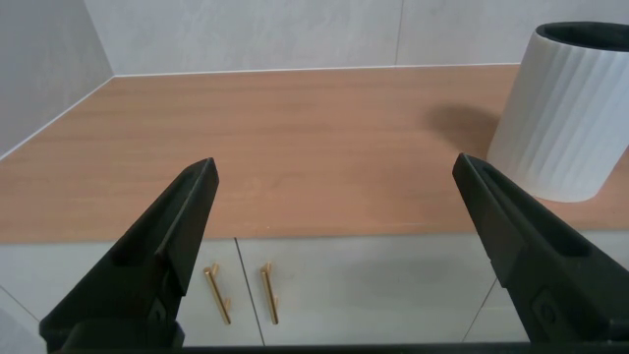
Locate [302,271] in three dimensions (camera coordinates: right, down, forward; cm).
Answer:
(-1.4, 13.3, 46.6)

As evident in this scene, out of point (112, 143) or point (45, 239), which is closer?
point (45, 239)

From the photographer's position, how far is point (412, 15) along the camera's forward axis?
2.630ft

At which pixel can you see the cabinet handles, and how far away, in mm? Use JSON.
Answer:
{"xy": [270, 296], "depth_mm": 481}

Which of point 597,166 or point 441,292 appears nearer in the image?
point 597,166

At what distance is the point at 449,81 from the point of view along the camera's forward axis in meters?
0.783

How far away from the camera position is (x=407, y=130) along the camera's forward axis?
0.590 meters

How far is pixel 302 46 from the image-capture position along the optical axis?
85.1 centimetres

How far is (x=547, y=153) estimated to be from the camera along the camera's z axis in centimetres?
39.3

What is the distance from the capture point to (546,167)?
401mm

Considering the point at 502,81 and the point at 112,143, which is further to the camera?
the point at 502,81

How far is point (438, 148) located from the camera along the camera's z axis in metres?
0.537

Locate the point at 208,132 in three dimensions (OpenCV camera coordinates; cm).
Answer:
(-19.9, -9.3, 61.6)

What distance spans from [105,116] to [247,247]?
0.515 meters

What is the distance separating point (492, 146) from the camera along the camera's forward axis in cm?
47.7

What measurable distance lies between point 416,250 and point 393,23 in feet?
2.060

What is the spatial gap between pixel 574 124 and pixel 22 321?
35.61 inches

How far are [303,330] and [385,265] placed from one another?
0.835 feet
